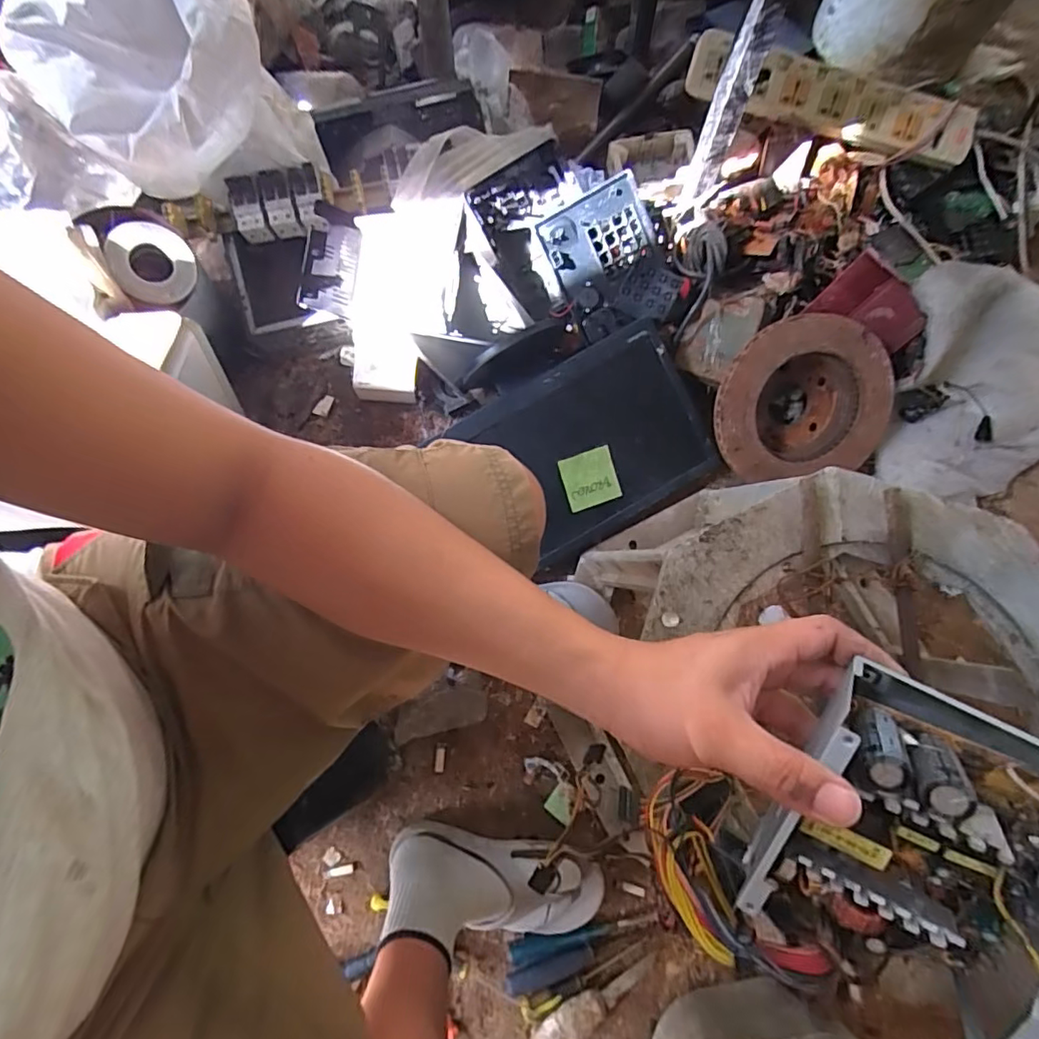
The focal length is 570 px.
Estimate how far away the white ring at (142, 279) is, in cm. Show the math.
Opposite edges: (104, 264), (197, 264)
Physical size ≈ 11.9 cm
Size in the image = 197 − 104 = 93 px
Depth = focal length × physical size ÷ size in the image = 570 × 11.9 ÷ 93 = 72.9 cm
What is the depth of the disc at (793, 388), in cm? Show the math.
Opposite edges: (714, 398), (894, 397)
Physical size ≈ 26.2 cm
Size in the image = √((894 − 714)² + (398 − 397)²) = 180 px
Depth = focal length × physical size ÷ size in the image = 570 × 26.2 ÷ 180 = 83.0 cm
